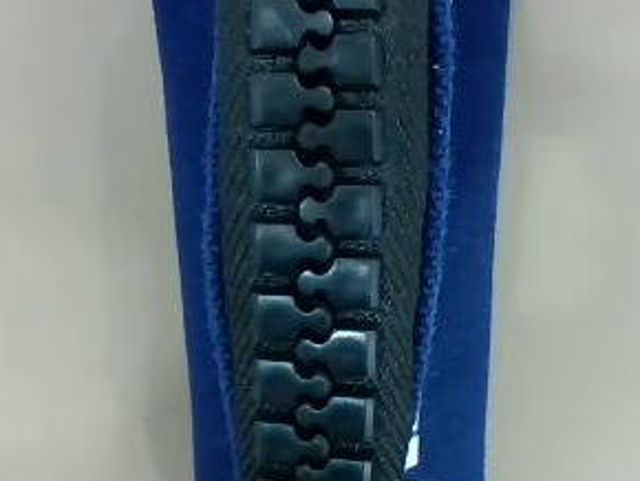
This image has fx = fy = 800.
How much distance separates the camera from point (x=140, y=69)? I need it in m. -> 0.178 metres.
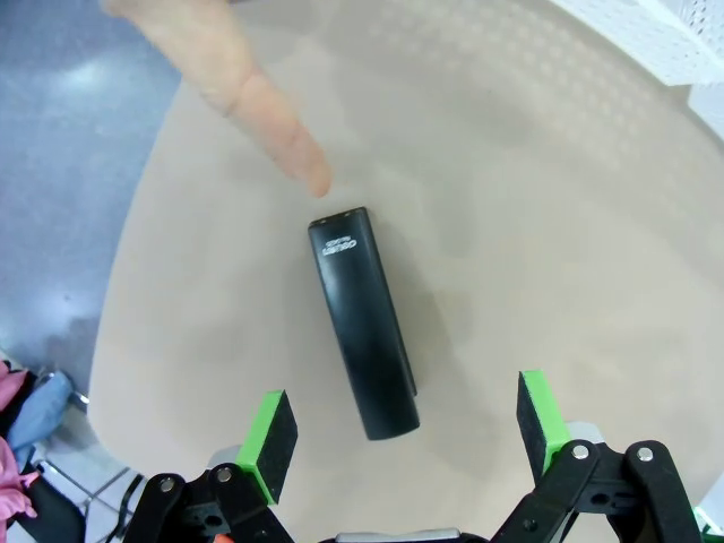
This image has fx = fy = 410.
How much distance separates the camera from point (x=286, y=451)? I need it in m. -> 0.128 metres.
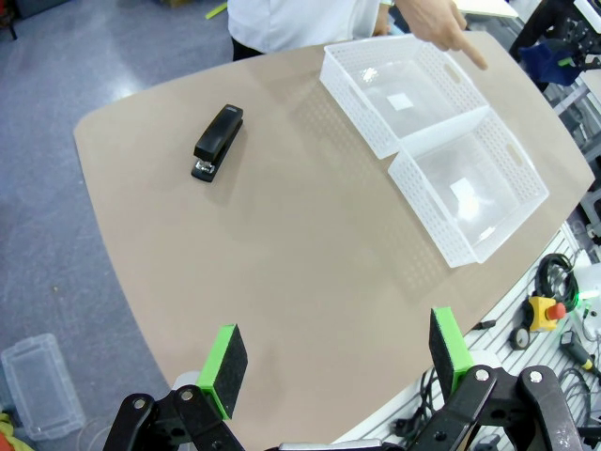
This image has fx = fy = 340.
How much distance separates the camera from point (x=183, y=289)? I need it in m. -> 0.410 metres.
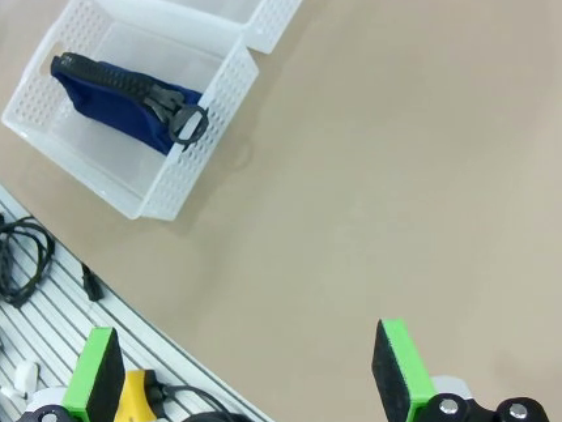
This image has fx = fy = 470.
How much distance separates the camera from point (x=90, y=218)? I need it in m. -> 0.549 metres.
